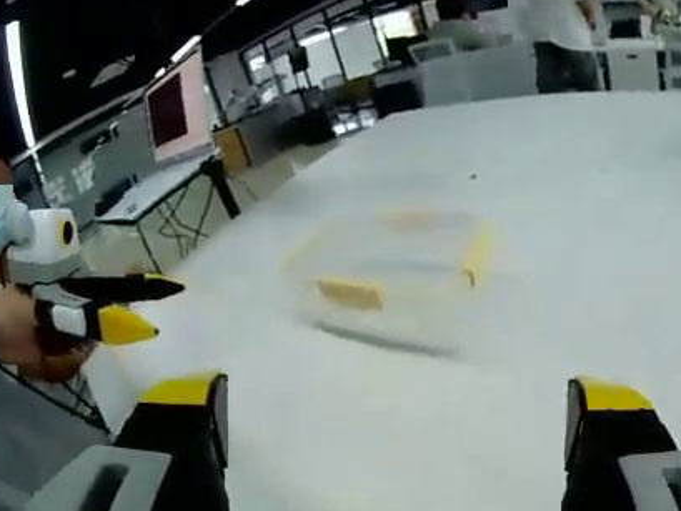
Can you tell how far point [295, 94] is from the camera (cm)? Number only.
481.2
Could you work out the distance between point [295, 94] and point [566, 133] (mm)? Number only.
4898
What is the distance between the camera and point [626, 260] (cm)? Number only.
25.6
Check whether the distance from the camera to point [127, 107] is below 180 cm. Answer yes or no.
no
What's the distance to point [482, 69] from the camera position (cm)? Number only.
119.2
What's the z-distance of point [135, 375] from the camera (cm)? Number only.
39.5
